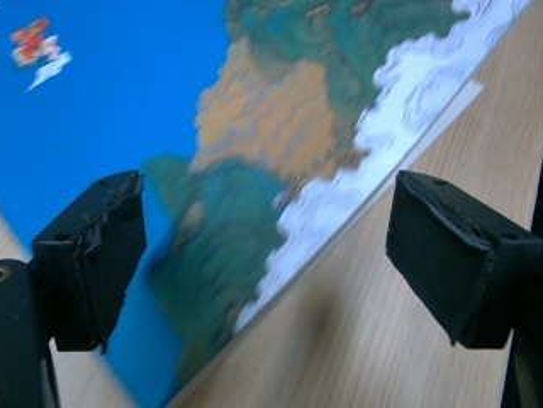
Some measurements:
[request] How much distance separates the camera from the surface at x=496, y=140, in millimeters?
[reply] 165mm or so.
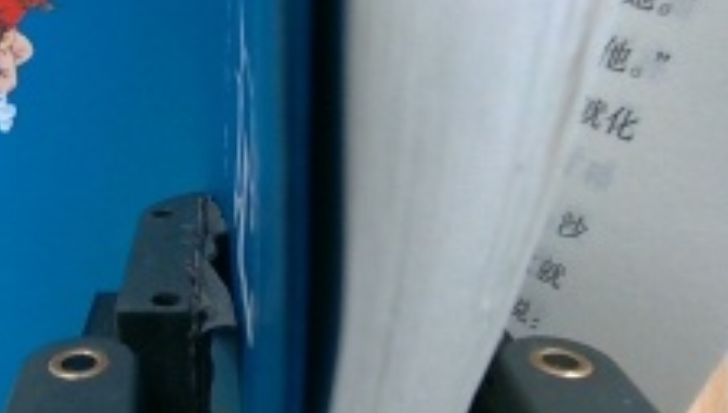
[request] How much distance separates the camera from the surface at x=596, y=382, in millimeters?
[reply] 78mm or so.
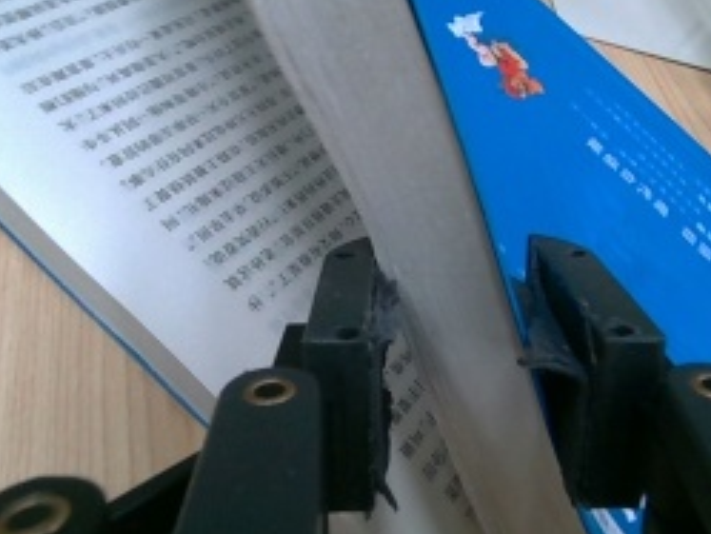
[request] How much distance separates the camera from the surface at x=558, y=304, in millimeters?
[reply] 90mm or so.
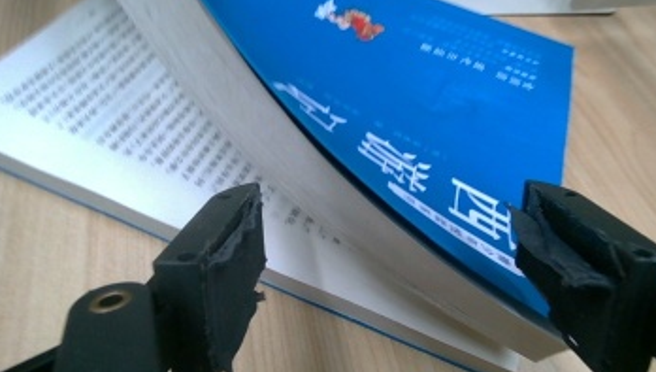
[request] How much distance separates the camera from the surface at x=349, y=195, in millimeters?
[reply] 96mm or so.
